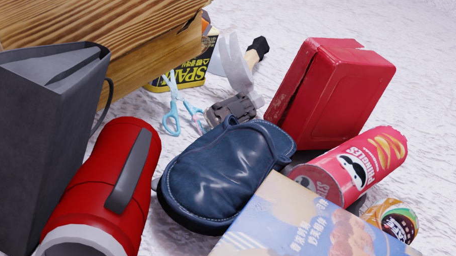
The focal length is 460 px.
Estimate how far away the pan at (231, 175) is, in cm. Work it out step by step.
Edges: (172, 219), (271, 122)
Actual size parallel to the image plane ≈ 18.6 cm
Size in pixels = √((271 - 172)² + (219 - 122)²) = 139 px
Distance = focal length × actual size / size in pixels = 460 × 18.6 / 139 = 61.6 cm
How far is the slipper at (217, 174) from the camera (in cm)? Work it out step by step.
Edges: (268, 121), (174, 221)
Actual size parallel to the image plane ≈ 16.5 cm
Size in pixels = √((268 - 174)² + (221 - 121)²) = 137 px
Distance = focal length × actual size / size in pixels = 460 × 16.5 / 137 = 55.4 cm
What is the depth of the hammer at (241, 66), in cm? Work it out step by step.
Edges: (230, 33), (259, 108)
Actual size parallel to the image plane ≈ 15.8 cm
Size in pixels = √((259 - 230)² + (108 - 33)²) = 80 px
Distance = focal length × actual size / size in pixels = 460 × 15.8 / 80 = 90.8 cm
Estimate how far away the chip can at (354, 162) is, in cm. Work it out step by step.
Edges: (302, 185), (404, 135)
Actual size parallel to the image plane ≈ 14.8 cm
Size in pixels = √((404 - 302)² + (185 - 135)²) = 114 px
Distance = focal length × actual size / size in pixels = 460 × 14.8 / 114 = 59.7 cm
